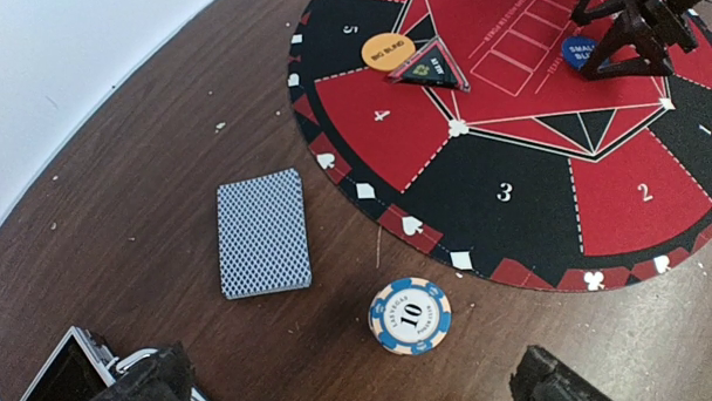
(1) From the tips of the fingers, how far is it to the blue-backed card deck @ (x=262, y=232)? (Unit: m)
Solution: That's about 0.183 m.
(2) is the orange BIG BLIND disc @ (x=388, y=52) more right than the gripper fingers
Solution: yes
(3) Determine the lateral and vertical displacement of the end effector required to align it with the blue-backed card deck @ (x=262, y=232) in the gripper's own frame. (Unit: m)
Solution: To line the gripper up with the blue-backed card deck @ (x=262, y=232) in its own frame, it should move 0.061 m left and 0.062 m down.
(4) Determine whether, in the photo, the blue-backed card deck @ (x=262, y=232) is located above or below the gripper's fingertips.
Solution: In the photo, the blue-backed card deck @ (x=262, y=232) is above the gripper's fingertips.
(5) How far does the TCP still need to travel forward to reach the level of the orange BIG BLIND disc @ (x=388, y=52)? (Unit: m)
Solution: The orange BIG BLIND disc @ (x=388, y=52) is 0.296 m ahead.
